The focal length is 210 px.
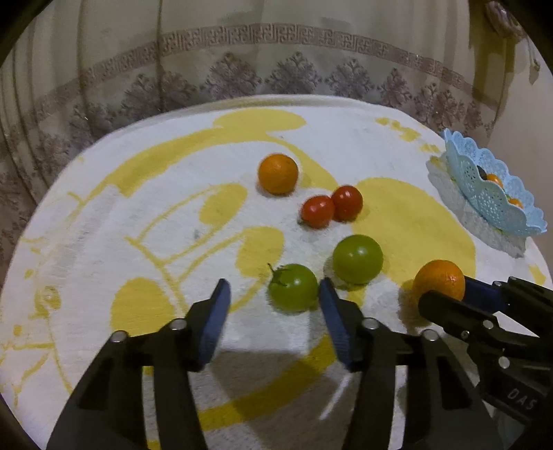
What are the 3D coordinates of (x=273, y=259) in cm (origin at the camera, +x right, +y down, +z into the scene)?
(-0.1, 2.2, 15.4)

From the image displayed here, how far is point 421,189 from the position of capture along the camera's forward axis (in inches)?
8.17

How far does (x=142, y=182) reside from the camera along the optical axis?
0.675ft

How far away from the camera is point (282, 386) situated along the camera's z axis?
96 mm

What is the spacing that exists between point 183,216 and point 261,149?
131mm

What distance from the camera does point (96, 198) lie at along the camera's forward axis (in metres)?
0.186

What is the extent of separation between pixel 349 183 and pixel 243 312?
16.5 cm

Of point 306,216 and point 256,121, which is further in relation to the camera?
point 256,121

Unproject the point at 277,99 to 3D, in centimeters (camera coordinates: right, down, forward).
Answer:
(0.7, -26.1, 37.3)

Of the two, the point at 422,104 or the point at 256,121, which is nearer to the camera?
the point at 256,121

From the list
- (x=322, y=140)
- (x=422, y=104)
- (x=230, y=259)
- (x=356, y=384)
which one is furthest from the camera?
(x=422, y=104)

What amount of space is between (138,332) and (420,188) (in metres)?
0.308

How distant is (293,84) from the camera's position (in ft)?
1.399

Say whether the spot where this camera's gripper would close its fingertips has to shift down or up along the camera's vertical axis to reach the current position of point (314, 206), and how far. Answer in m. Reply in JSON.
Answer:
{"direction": "up", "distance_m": 0.052}

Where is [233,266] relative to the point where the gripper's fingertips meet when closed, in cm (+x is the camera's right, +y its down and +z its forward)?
(-2.9, -0.7, 1.9)

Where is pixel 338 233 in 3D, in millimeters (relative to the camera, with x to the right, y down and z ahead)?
(53, 4, 170)

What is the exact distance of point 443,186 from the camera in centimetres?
21.2

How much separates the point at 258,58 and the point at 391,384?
1.763 ft

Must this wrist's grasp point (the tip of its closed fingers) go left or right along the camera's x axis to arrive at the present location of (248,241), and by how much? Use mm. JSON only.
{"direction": "left", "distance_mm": 20}

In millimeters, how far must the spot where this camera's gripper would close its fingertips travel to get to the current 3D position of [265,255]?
30

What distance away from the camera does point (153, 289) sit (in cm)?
13.2

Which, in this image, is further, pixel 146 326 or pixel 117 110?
pixel 117 110

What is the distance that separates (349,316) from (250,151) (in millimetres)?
221

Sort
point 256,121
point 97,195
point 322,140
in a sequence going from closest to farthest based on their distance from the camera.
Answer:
1. point 97,195
2. point 322,140
3. point 256,121

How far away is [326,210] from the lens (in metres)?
0.163

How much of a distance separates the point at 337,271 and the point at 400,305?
0.186 feet

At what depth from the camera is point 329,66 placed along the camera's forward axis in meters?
0.405
